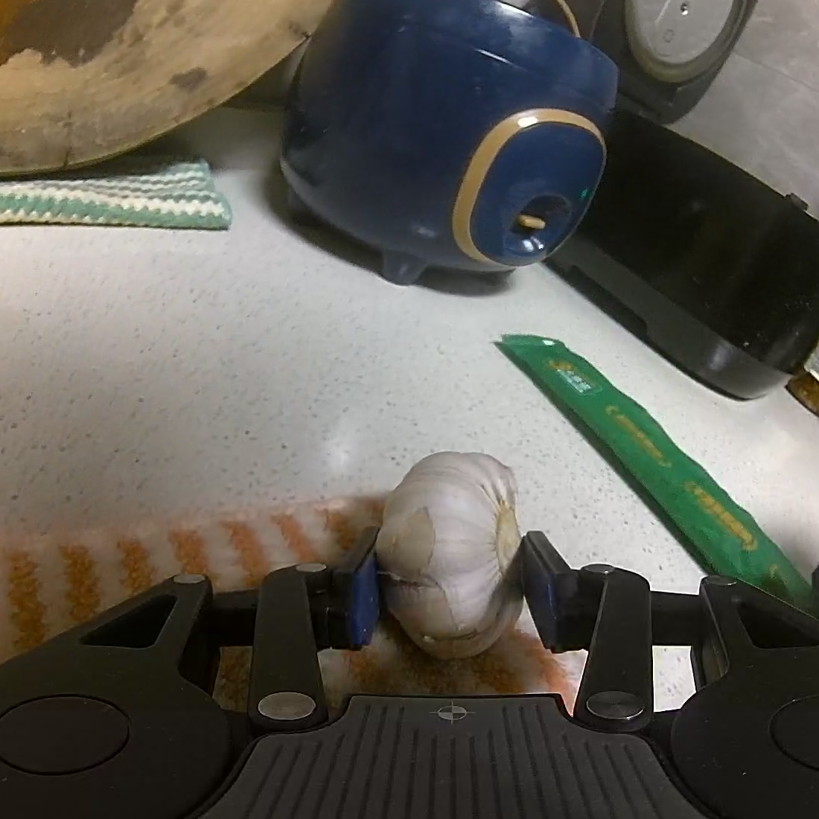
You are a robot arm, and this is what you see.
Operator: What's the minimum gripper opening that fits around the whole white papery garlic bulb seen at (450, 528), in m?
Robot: 0.034 m
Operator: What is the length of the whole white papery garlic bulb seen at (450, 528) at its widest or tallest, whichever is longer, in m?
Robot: About 0.053 m, I think.
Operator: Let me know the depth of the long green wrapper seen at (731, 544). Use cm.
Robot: The camera is 23.0 cm from the long green wrapper seen at (731, 544).
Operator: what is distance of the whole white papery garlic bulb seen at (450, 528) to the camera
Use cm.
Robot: It's about 12.8 cm away.
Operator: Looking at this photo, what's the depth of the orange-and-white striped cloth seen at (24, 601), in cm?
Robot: 10.6 cm.
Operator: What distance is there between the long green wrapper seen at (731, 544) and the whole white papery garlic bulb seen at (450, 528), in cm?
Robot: About 16.8 cm apart.
